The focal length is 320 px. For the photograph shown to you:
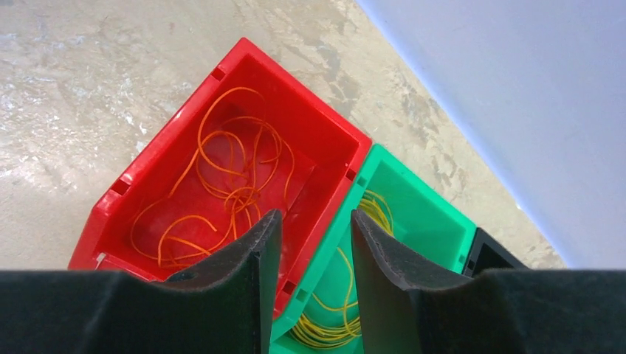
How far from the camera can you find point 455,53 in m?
0.348

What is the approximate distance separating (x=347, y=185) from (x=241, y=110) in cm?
11.0

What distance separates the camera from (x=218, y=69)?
203 mm

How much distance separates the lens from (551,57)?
0.962ft

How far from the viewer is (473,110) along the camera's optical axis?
0.384 metres

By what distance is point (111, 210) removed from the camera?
16.9 cm

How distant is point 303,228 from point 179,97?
153 millimetres

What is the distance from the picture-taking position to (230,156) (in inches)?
10.78

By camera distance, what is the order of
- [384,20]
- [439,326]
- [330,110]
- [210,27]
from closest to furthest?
1. [439,326]
2. [330,110]
3. [210,27]
4. [384,20]

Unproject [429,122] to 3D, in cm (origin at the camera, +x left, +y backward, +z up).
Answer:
(-13.1, -38.0, 7.1)

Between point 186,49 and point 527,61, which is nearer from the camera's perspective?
point 186,49

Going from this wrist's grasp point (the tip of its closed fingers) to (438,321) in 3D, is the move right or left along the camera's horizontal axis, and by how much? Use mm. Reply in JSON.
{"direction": "right", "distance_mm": 20}

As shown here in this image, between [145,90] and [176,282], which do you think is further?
[145,90]

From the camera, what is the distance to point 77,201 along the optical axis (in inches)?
8.93

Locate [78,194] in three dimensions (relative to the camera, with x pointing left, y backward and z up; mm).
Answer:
(173, -228, -9)

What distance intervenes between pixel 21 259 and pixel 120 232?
65 millimetres

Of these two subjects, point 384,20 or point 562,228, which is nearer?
point 384,20

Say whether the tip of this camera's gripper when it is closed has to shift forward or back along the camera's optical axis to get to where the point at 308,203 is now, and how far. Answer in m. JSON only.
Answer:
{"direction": "forward", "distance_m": 0.105}

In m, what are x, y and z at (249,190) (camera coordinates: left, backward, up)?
(0.060, -0.275, -0.007)

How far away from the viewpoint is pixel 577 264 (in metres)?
0.449

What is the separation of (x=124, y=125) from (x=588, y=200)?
489mm

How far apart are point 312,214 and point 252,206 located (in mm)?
69

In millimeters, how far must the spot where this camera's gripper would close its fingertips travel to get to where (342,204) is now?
78

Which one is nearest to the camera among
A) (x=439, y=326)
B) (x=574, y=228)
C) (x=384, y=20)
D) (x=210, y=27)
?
(x=439, y=326)

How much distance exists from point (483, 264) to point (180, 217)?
0.262 meters

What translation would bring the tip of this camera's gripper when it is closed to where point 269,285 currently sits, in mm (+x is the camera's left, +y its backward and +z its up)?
(15, 41, -20)

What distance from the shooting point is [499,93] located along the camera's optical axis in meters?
0.348
